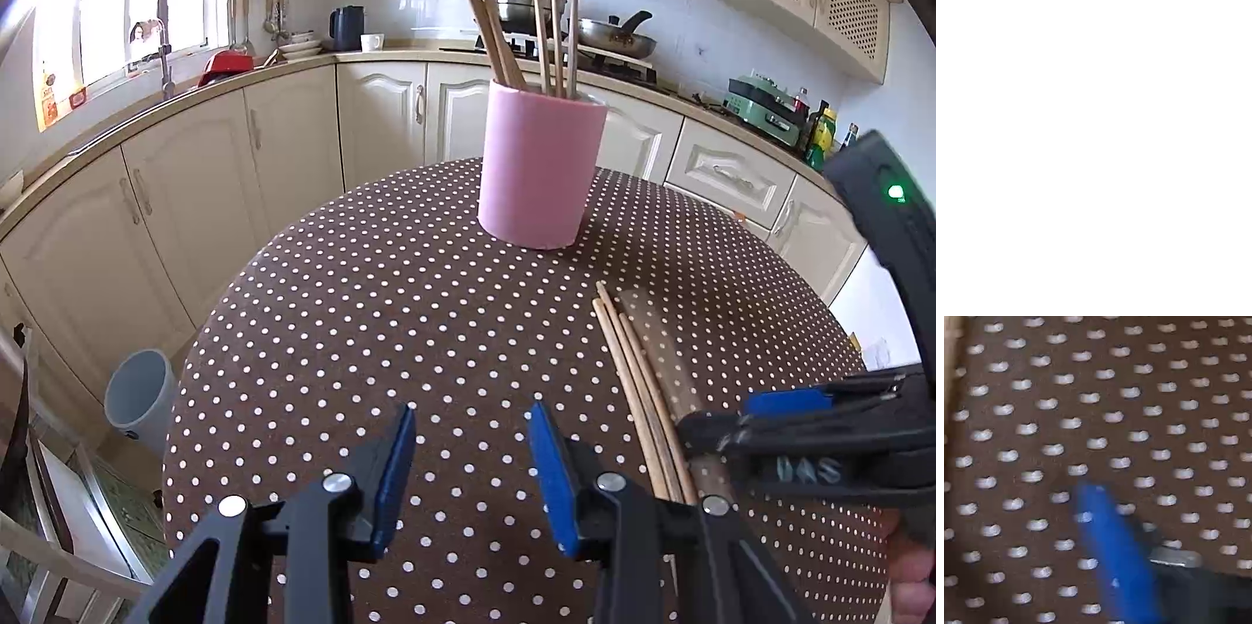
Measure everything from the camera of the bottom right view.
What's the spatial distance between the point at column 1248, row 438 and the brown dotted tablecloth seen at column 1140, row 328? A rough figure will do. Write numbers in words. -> seven centimetres
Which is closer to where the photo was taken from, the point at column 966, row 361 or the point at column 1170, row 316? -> the point at column 966, row 361
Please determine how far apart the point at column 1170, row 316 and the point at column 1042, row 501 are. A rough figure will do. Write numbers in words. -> ten centimetres
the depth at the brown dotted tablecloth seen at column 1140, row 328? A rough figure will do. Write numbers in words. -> fourteen centimetres
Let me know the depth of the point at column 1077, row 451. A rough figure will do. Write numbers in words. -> thirteen centimetres
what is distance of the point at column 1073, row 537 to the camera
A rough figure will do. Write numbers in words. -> thirteen centimetres
